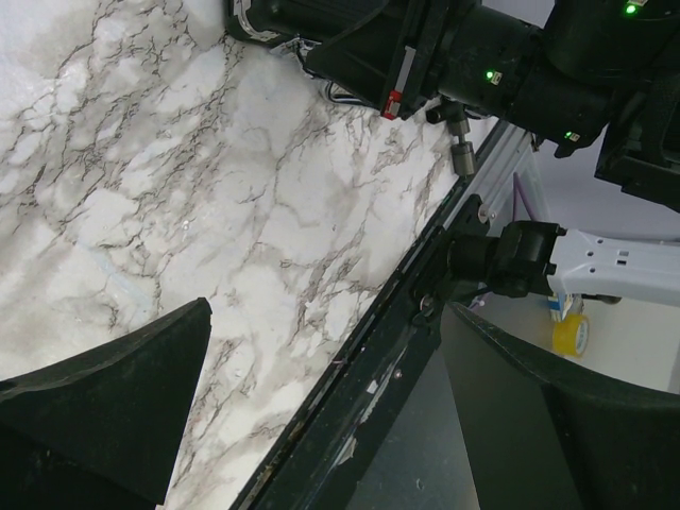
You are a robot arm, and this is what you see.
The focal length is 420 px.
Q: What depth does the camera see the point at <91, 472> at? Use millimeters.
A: 79 mm
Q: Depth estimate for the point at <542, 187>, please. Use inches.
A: 30.8 in
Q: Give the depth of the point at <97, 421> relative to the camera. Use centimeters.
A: 8.1 cm
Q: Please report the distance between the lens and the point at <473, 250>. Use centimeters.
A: 53.8 cm
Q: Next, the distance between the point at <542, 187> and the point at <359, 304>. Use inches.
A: 20.1 in
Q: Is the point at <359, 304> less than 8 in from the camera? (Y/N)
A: N
